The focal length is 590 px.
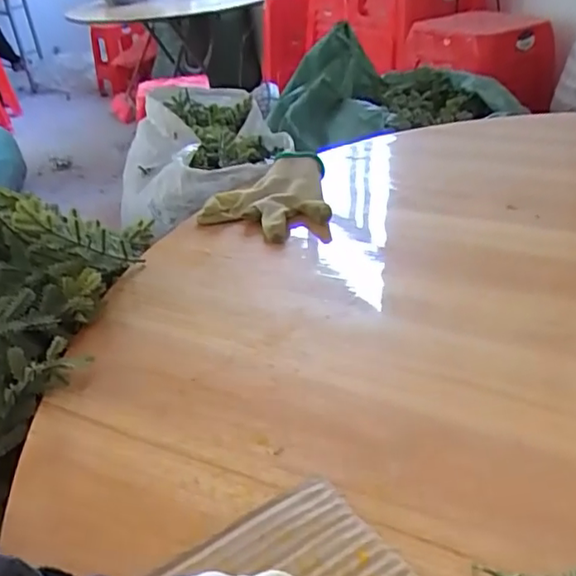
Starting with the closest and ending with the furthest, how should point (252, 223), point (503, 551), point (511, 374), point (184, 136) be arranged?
point (503, 551) < point (511, 374) < point (252, 223) < point (184, 136)

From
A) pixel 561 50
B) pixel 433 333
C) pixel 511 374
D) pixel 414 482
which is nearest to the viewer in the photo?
pixel 414 482

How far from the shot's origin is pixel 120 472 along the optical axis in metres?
0.37

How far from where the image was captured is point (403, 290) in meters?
0.54

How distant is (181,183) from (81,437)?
449 mm

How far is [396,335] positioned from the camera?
0.48 meters

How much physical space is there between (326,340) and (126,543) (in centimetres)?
21.7

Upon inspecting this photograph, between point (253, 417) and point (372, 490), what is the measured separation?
0.323 ft

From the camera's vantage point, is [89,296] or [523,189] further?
[523,189]

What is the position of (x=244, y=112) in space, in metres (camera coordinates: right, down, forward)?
(-0.076, -0.307, 1.032)

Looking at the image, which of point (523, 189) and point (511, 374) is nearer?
point (511, 374)

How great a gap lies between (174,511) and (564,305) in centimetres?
35.5

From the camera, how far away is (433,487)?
13.64 inches

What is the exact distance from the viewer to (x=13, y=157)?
8.008ft

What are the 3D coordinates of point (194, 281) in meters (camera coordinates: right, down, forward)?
(-0.089, -0.006, 0.566)

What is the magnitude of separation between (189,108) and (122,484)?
0.79 meters

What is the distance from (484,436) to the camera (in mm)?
378

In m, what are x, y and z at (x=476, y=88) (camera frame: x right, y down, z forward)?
(0.422, -0.448, 1.324)

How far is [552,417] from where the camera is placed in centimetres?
38.5

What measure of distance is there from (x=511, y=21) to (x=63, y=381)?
1586 mm

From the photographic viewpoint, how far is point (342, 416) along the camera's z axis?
0.40m

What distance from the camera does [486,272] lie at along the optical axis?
1.830 ft

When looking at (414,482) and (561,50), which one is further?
(561,50)
